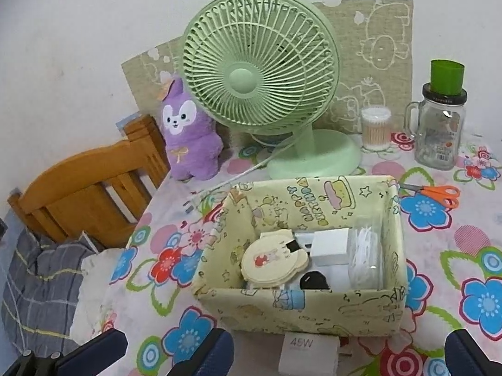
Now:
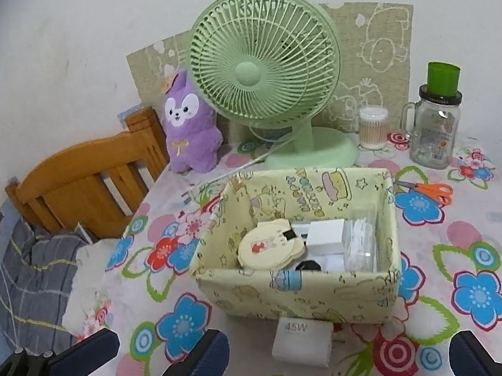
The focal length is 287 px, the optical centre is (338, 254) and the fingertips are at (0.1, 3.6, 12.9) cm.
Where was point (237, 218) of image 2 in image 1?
[239, 230]
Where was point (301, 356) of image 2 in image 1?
[308, 372]
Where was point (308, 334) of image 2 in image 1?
[315, 349]
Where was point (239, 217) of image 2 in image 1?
[241, 229]
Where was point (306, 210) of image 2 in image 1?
[309, 219]
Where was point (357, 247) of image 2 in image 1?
[362, 258]
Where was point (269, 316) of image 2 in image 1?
[274, 331]
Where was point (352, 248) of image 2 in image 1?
[358, 259]
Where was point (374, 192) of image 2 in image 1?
[378, 199]
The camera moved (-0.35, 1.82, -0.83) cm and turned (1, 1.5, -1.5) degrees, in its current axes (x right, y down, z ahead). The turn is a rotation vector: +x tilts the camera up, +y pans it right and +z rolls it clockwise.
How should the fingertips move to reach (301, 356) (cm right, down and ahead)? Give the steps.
Match in image 1: (308, 372)
Lens distortion: too large to triangulate
Estimated depth ≈ 26.4 cm
Right of the camera ≈ -3.6 cm
Down from the camera ≈ 10.0 cm
Offset = (right, down, depth) - fingertips = (-3.6, 10.0, 26.4) - (0.1, 3.6, 12.9) = (-3.7, 6.4, 13.5) cm
If I closed now, would that point be between the fingertips? no
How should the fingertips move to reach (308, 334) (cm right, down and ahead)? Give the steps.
Match in image 1: (315, 349)
Lens distortion: too large to triangulate
Estimated depth ≈ 27.7 cm
Right of the camera ≈ -3.0 cm
Down from the camera ≈ 8.0 cm
Offset = (right, down, depth) - fingertips = (-3.0, 8.0, 27.7) - (0.1, 3.6, 12.9) = (-3.1, 4.4, 14.8) cm
If I closed now, would that point be between the fingertips? no
